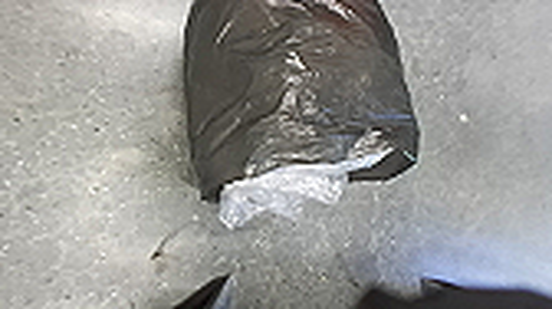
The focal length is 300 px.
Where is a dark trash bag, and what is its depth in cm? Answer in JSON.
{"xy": [297, 96], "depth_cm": 26.7}
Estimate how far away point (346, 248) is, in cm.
57.5
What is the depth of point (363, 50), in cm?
31.6
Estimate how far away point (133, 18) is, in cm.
44.4
